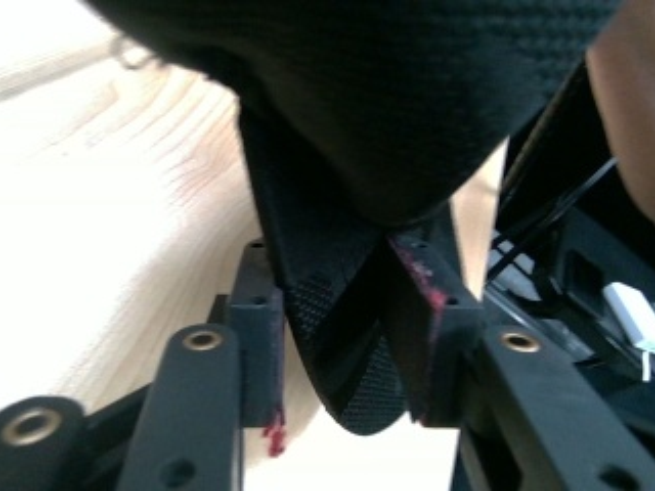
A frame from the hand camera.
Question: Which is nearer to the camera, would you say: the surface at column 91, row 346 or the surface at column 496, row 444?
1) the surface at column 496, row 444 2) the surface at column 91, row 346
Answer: 1

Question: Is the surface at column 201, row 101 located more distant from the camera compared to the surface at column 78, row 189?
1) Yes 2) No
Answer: 1

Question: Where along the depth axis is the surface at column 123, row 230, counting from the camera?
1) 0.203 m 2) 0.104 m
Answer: 1

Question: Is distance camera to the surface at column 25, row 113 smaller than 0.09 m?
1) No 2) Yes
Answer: 1

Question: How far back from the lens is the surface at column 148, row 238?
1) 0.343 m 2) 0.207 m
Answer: 2

